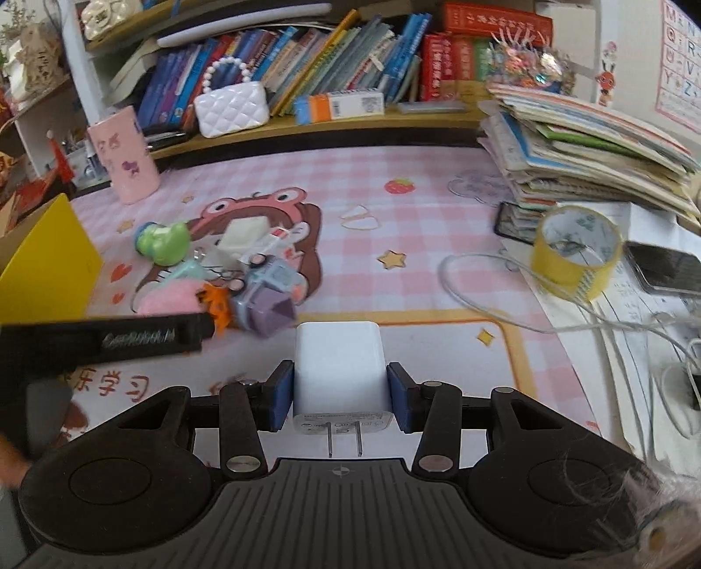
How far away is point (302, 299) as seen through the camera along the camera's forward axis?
0.873ft

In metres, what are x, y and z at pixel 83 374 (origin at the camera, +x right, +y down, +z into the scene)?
(-0.244, 0.080, 0.234)

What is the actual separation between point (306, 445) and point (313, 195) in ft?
0.964

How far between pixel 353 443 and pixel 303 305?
0.400 ft

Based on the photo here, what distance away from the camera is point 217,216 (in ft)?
1.268

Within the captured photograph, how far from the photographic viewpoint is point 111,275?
0.334m

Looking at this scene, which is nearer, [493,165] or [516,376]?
[516,376]

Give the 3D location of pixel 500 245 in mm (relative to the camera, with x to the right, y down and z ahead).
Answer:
(158, -44, 290)

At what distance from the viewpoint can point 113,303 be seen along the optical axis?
0.977ft

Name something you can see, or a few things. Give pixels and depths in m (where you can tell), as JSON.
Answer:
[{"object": "yellow tape roll", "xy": [574, 250], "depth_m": 0.261}, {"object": "white cable", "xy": [468, 303]}, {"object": "white charger plug", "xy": [340, 368], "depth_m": 0.124}, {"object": "phone", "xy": [666, 267]}]

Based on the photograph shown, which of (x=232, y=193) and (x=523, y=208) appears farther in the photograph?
(x=232, y=193)

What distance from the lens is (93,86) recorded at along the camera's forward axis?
1.332 feet

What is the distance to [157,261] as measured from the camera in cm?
31.1

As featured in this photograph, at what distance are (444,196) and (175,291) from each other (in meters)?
0.303

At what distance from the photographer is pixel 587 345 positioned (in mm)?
200

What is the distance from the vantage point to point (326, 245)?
31.7 centimetres

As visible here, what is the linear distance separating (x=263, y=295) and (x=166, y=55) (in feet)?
1.928

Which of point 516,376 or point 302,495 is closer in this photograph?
point 302,495
